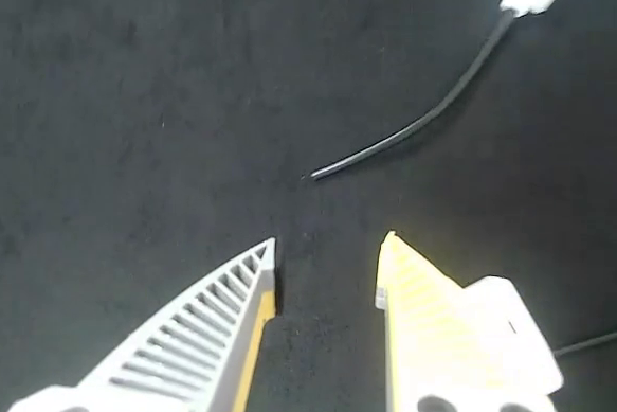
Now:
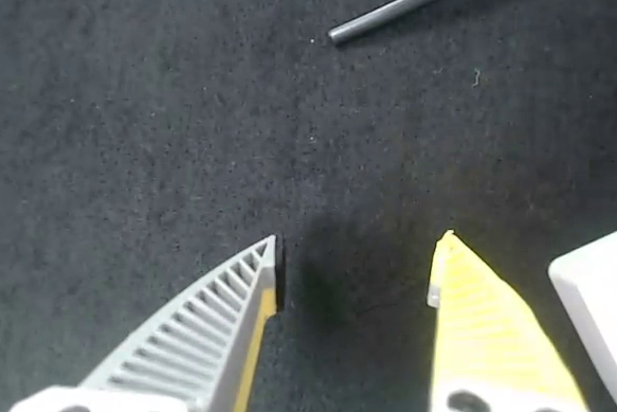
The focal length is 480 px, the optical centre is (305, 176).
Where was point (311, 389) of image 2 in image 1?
[309, 389]
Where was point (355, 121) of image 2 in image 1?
[328, 225]
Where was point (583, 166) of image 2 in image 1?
[459, 249]
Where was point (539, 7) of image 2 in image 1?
[430, 158]
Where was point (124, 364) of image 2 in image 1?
on the gripper
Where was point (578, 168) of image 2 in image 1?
[456, 250]
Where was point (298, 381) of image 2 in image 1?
[301, 385]
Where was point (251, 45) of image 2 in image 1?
[265, 181]
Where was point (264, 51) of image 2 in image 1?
[273, 184]
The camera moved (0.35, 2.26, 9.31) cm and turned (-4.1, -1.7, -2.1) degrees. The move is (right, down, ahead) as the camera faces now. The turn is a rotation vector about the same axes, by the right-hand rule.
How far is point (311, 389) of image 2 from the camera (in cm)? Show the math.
Match in image 1: (309, 389)
Lens distortion: small
With the camera's turn undone = (309, 389) rotated by (4.1, 1.7, 2.1) degrees = (316, 349)
Shift in y = 349 - 389 = -40 px
Pixels from centre = 349 - 176 = 173 px
Depth = (focal length × move down - pixels from centre × move ahead) / shift = (480 × 2.26 - 173 × 9.31) / (-40) = (1084.8 - 1610.63) / (-40) = -525.83 / (-40) = 13.1 cm
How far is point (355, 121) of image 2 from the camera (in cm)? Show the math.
Match in image 1: (328, 225)
Lens distortion: small
With the camera's turn undone = (328, 225) rotated by (4.1, 1.7, 2.1) degrees = (341, 192)
Shift in y = 192 - 121 = 71 px
Pixels from centre = 192 - 176 = 16 px
Depth = (focal length × move down - pixels from centre × move ahead) / shift = (480 × 2.26 - 16 × 9.31) / 71 = (1084.8 - 148.96) / 71 = 935.84 / 71 = 13.2 cm
